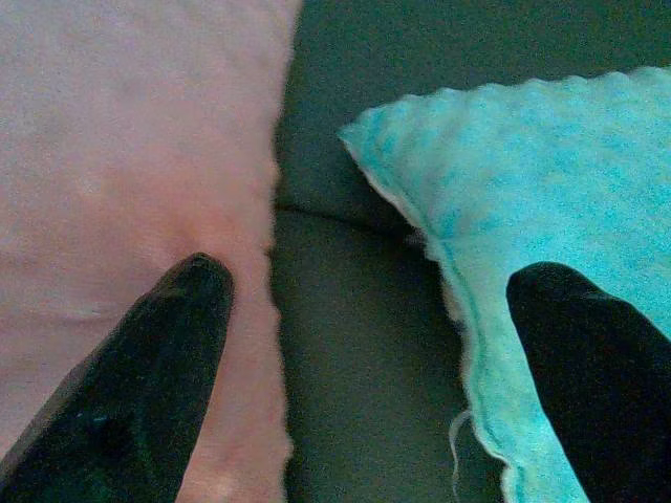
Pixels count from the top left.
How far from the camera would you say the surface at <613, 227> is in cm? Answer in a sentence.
The image puts the surface at <613, 227> at a depth of 18.0 cm.

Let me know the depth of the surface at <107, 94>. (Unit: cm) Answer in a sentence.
The estimated depth of the surface at <107, 94> from the camera is 11.5 cm.

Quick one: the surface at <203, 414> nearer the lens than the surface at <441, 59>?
yes

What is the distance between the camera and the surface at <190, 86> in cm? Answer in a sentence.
The surface at <190, 86> appears at a camera distance of 13.6 cm.

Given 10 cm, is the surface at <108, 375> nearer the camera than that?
yes

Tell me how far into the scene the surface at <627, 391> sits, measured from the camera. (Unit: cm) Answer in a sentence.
The distance between the lens and the surface at <627, 391> is 6.6 cm.

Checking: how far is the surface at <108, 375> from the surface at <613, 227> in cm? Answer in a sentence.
The 3D distance between the surface at <108, 375> and the surface at <613, 227> comes to 19.5 cm.

